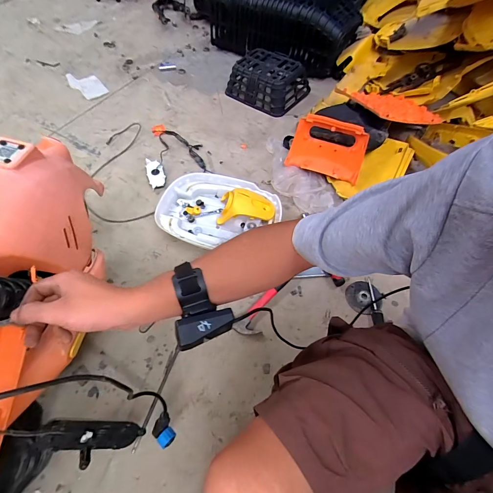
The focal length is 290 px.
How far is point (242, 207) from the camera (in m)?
0.81
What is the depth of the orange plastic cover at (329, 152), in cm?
93.5
